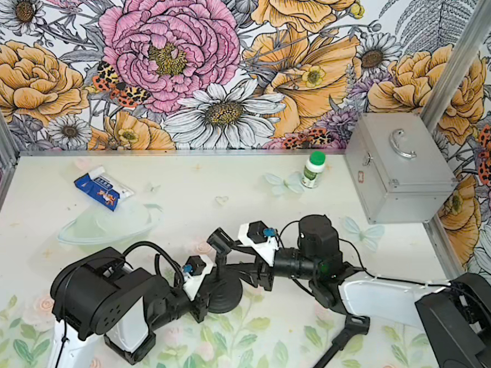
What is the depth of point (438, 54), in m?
1.032
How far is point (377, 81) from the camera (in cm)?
109.4
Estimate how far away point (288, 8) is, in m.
0.943
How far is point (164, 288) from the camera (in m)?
0.785
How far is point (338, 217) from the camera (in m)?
1.097
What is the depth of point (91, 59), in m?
1.037
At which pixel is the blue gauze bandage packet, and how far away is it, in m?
(110, 193), 1.097 m
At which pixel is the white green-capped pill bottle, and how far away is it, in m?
(315, 164), 1.096 m
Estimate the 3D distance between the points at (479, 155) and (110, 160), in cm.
94.9
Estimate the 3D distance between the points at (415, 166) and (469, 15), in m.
0.361
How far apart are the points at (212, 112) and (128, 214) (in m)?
0.364
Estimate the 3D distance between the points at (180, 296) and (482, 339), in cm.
51.9
